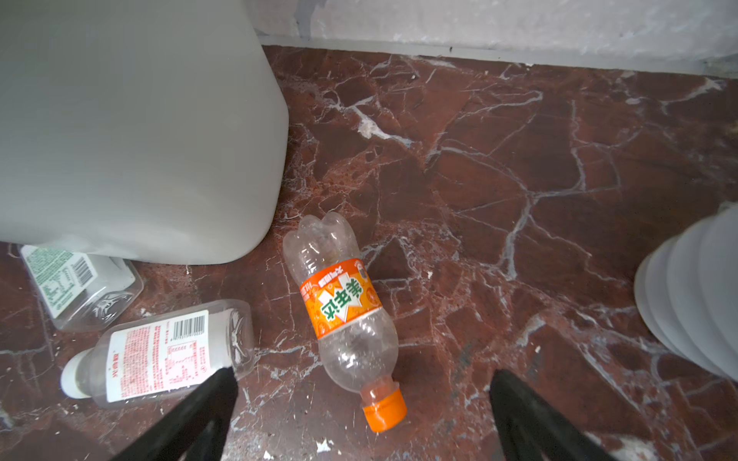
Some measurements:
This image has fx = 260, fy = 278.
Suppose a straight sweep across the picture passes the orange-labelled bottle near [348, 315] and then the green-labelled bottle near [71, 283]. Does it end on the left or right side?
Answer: Left
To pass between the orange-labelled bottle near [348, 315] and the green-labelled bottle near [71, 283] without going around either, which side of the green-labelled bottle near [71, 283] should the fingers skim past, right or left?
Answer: Right
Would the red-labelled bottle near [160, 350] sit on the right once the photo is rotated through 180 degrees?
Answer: Yes
